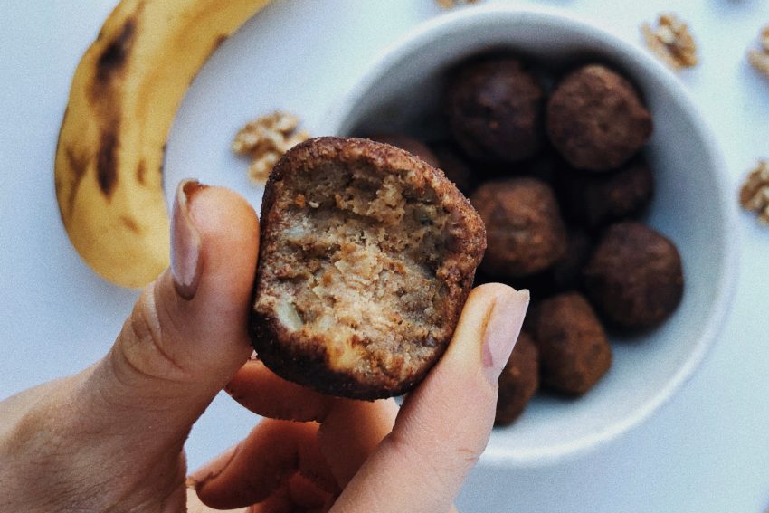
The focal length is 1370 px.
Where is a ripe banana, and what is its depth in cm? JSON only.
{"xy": [166, 71], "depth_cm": 51.2}
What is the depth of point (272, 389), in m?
0.435
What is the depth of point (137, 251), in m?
0.503
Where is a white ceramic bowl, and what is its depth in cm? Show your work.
Position in the image: (671, 206)
Edge pixels: (483, 10), (676, 388)
Apparent size = √((676 − 483)² + (388 − 10)²) = 424 px
Actual size ≈ 15.2 cm
Depth = focal length × actual size / apparent size = 1370 × 15.2 / 424 = 49.1 cm
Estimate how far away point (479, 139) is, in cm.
50.3
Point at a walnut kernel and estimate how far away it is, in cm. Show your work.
Position in the image: (267, 142)
Edge pixels: (247, 168), (294, 116)
Apparent size = √((294 − 247)² + (168 − 116)²) = 70 px
Actual size ≈ 2.7 cm
Depth = focal length × actual size / apparent size = 1370 × 2.7 / 70 = 52.8 cm
